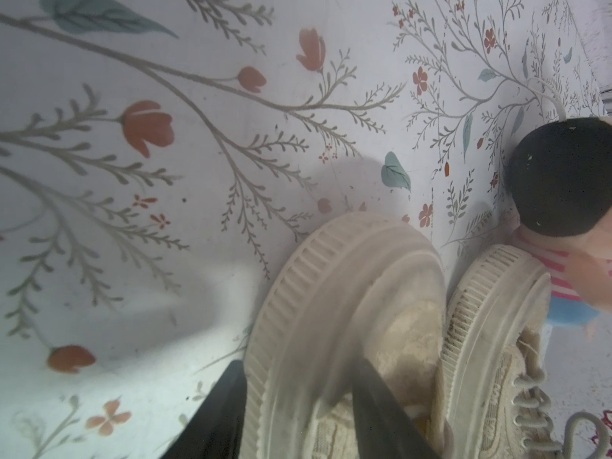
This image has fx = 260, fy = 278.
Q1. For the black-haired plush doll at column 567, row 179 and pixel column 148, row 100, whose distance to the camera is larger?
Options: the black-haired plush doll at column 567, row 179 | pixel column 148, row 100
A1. the black-haired plush doll at column 567, row 179

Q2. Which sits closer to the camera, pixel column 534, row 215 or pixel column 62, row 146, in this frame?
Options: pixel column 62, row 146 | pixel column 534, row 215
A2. pixel column 62, row 146

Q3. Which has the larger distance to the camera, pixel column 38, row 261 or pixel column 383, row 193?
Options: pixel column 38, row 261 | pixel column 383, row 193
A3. pixel column 383, row 193

